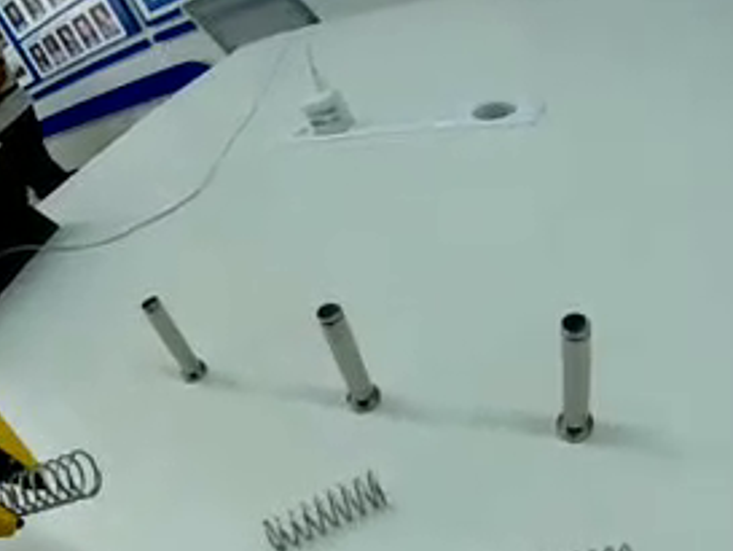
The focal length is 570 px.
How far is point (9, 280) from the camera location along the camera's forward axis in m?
0.565

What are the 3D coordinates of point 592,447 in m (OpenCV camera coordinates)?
(0.099, 0.066, 0.218)

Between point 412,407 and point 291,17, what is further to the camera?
point 291,17

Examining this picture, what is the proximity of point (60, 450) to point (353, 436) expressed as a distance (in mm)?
192

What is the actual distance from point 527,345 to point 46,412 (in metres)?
0.314

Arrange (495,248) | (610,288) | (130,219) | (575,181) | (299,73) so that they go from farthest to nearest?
1. (299,73)
2. (130,219)
3. (575,181)
4. (495,248)
5. (610,288)

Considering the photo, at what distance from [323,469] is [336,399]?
0.042 metres

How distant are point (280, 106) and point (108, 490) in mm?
565

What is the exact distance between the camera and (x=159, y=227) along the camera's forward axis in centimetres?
52.7

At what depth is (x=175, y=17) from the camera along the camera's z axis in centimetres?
258.5

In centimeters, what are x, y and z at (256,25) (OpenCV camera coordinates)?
(-29.0, -77.3, 160.6)

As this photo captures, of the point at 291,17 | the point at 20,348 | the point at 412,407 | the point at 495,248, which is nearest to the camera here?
the point at 412,407

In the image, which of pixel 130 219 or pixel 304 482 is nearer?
pixel 304 482

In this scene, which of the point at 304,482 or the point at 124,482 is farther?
the point at 124,482

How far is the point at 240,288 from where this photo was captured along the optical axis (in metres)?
0.391

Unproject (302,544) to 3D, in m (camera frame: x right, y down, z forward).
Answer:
(-0.022, 0.111, 0.216)

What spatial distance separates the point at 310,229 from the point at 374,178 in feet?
0.246

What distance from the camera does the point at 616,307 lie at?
0.903 ft

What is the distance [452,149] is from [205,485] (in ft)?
1.085

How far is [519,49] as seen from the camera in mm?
623

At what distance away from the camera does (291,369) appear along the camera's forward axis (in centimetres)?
30.8

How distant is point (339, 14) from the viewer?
2299 millimetres

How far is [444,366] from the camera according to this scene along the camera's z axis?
0.279m
